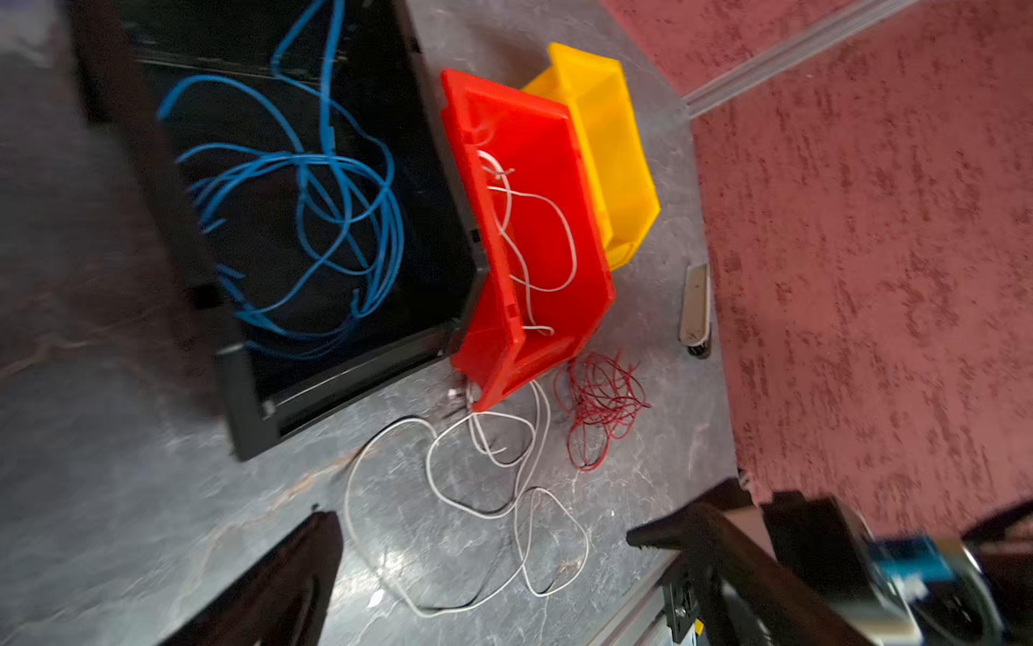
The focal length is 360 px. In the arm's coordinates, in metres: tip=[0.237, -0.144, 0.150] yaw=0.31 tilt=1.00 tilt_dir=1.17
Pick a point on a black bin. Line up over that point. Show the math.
Black bin: at (250, 414)
Where the gripper would land: (323, 466)
Gap right in the picture ≈ -0.045 m
Gap up in the picture ≈ 0.027 m
Picture right, in the arm's axes = (cos(yaw), sin(yaw)) = (cos(0.31), sin(0.31)) = (0.952, 0.305)
Picture up, in the arm's axes = (-sin(yaw), cos(yaw)) = (-0.305, 0.952)
Move = gap right × picture right + gap up × picture up = -0.045 × (0.952, 0.305) + 0.027 × (-0.305, 0.952) = (-0.051, 0.012) m
New position = tip + move = (0.237, -0.144) + (-0.051, 0.012) = (0.186, -0.132) m
Distance to move = √((-0.051)² + 0.012²) = 0.052 m
Lined up before the move (within 0.02 m)? 0.052 ≥ 0.02, so no
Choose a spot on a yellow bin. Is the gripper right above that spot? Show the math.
Yellow bin: at (631, 184)
Where the gripper would land: (323, 466)
Gap right in the picture ≈ 0.251 m
Gap up in the picture ≈ 0.238 m
Picture right, in the arm's axes = (cos(yaw), sin(yaw)) = (cos(0.31), sin(0.31)) = (0.952, 0.305)
Picture up, in the arm's axes = (-sin(yaw), cos(yaw)) = (-0.305, 0.952)
Move = gap right × picture right + gap up × picture up = 0.251 × (0.952, 0.305) + 0.238 × (-0.305, 0.952) = (0.166, 0.303) m
New position = tip + move = (0.237, -0.144) + (0.166, 0.303) = (0.403, 0.159) m
Distance to move = √(0.166² + 0.303²) = 0.345 m
Lined up (within 0.02 m)? 0.345 ≥ 0.02, so no
